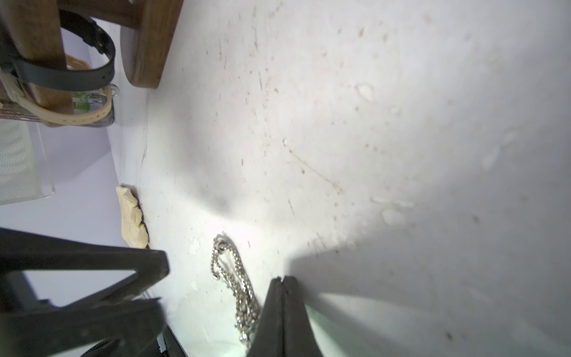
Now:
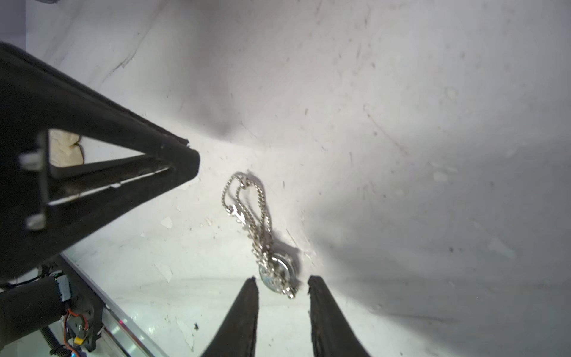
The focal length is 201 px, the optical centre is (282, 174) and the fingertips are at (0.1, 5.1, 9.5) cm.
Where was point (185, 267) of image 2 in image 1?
[213, 329]
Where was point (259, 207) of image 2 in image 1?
[236, 272]
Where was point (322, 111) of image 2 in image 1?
[253, 157]
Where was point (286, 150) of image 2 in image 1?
[240, 206]
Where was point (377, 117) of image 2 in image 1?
[298, 151]
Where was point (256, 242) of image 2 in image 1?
[245, 309]
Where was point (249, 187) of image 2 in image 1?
[224, 252]
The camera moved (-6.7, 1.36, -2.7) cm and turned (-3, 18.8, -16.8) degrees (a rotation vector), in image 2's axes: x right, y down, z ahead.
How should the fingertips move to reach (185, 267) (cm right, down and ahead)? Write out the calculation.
Match in image 1: (213, 329)
Lens distortion: small
Without the rotation = (213, 329) rotated by (3, -18.8, 16.8) degrees = (79, 305)
Parallax in x = 79 - 185 = -106 px
Pixels from centre = 79 - 282 = -203 px
Depth = (focal length * move right - pixels from centre * move ahead) / parallax = (201 * (-6.7) - (-203) * (-2.7)) / (-106) = (-1346.7 - 548.1) / (-106) = -1894.8 / (-106) = 17.9 cm
Right of the camera ≈ -8.6 cm
Down from the camera ≈ 7.8 cm
From the fingertips = (right, down, depth) - fingertips = (-8.6, 7.8, 17.9) - (0.1, 5.1, 9.5) = (-8.7, 2.7, 8.4) cm
Would closing now pinch that exact spot? no
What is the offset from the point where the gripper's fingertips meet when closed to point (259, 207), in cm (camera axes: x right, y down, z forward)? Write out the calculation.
Match in image 1: (236, 272)
Lens distortion: small
Without the rotation = (236, 272) rotated by (3, -18.8, 16.8) degrees = (130, 244)
Parallax in x = 130 - 259 = -129 px
Pixels from centre = 130 - 282 = -152 px
Depth = (focal length * move right - pixels from centre * move ahead) / parallax = (201 * (-6.7) - (-152) * (-2.7)) / (-129) = (-1346.7 - 410.4) / (-129) = -1757.1 / (-129) = 13.6 cm
Right of the camera = (x - centre x) * depth / focal length = (259 - 282) * 13.6 / 201 = -1.6 cm
Down from the camera = (y - centre y) * depth / focal length = (207 - 174) * 13.6 / 201 = 2.2 cm
From the fingertips = (right, down, depth) - fingertips = (-1.6, 2.2, 13.6) - (0.1, 5.1, 9.5) = (-1.7, -2.9, 4.1) cm
Would closing now pinch that exact spot? no
